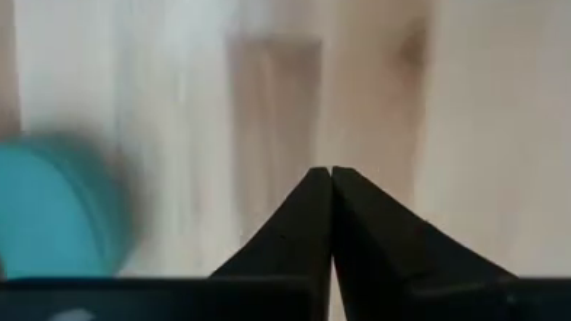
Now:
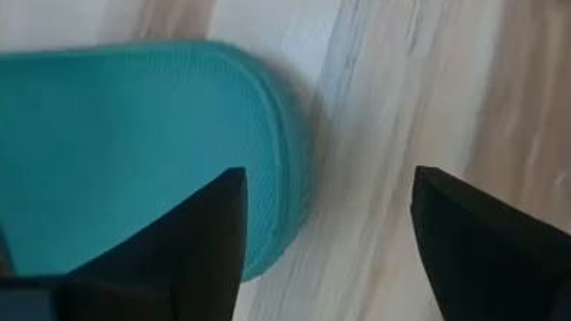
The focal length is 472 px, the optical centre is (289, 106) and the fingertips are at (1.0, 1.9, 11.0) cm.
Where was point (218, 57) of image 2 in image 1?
[35, 159]
